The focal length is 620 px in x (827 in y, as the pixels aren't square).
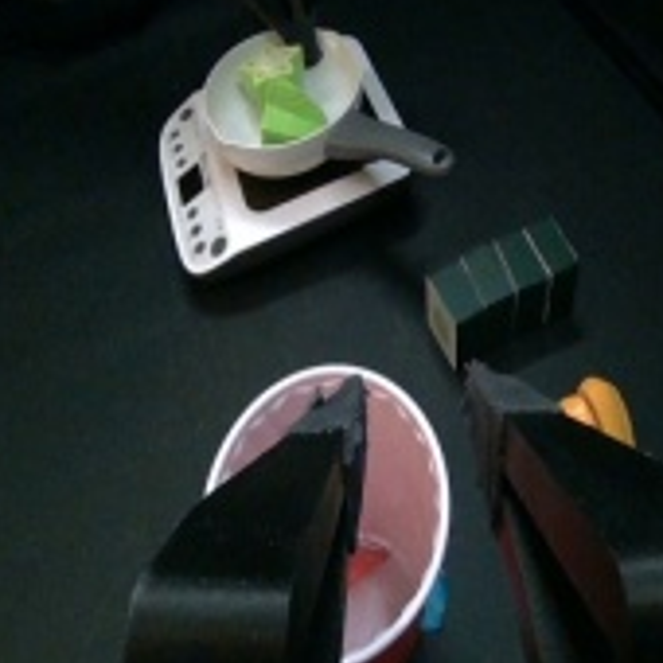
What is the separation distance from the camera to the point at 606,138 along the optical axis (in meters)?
0.518

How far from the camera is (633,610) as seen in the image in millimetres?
67

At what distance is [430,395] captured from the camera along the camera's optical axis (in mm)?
406

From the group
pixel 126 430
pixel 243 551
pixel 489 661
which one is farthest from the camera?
pixel 126 430

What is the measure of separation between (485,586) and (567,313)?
167 mm

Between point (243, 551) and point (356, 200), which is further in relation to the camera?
point (356, 200)

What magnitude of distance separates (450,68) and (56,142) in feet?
1.239

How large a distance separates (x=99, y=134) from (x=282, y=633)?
0.588m

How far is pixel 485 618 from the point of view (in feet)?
1.089

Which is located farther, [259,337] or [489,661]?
[259,337]

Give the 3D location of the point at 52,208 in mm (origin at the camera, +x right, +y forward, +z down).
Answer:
(-238, 547, -79)

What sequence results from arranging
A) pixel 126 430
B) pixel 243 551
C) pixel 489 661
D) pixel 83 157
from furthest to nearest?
1. pixel 83 157
2. pixel 126 430
3. pixel 489 661
4. pixel 243 551

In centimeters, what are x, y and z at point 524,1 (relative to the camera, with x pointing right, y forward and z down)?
(20.6, 63.3, -26.4)

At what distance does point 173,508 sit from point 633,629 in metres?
0.350

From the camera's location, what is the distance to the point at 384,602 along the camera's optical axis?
1.074 ft

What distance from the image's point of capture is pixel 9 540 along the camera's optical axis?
387 millimetres

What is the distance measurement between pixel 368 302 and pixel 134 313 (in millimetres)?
176

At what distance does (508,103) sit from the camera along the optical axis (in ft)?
1.815

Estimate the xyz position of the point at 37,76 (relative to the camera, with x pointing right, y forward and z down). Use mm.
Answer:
(-303, 659, -198)

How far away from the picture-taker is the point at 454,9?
63.7cm

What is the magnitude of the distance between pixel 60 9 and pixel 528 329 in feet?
1.771

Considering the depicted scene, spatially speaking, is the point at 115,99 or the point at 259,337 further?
the point at 115,99

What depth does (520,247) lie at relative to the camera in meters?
0.408
